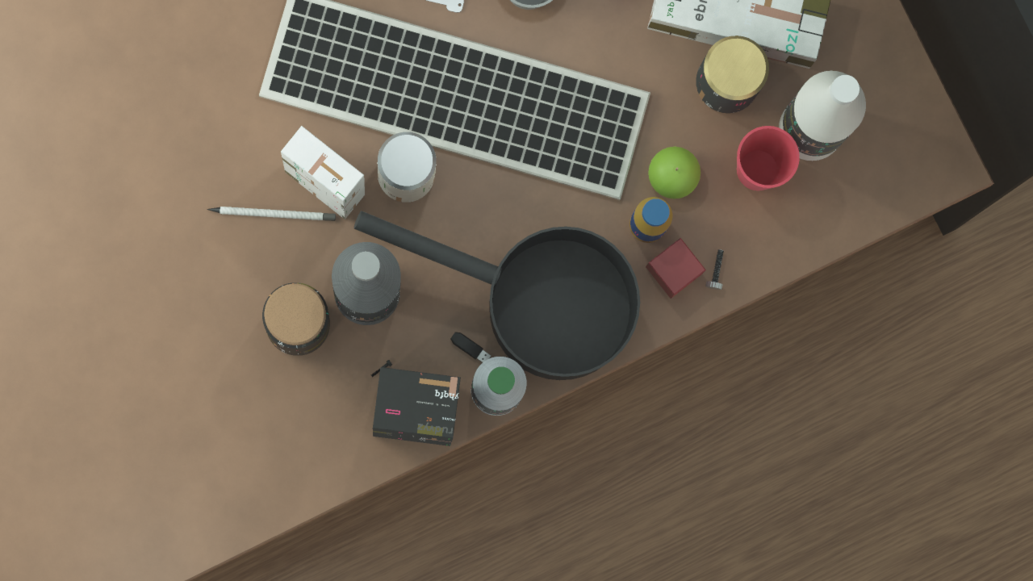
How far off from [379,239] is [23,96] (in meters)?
0.46

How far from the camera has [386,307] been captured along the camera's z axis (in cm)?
386.7

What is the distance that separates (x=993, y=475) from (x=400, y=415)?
44.15 inches

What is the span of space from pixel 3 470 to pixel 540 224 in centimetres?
67.7

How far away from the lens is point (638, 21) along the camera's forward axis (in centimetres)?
405.8

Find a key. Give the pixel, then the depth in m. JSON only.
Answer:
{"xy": [450, 4], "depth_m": 4.048}

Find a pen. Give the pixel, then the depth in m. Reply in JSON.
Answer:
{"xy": [274, 213], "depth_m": 4.012}

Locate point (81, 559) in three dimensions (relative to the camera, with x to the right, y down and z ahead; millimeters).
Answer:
(-496, 307, 3974)

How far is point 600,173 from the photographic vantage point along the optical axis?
4.02 meters

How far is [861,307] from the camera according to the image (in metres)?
4.67

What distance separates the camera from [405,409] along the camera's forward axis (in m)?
3.84

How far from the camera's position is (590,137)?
4.03 metres

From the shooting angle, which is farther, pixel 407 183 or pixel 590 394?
pixel 590 394

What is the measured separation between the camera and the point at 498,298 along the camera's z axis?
4.02m

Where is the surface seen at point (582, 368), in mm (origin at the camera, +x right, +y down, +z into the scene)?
(76, 90, 4013)

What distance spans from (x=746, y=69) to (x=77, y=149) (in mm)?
775

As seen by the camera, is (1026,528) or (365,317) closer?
(365,317)

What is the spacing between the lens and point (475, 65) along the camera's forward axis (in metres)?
4.03
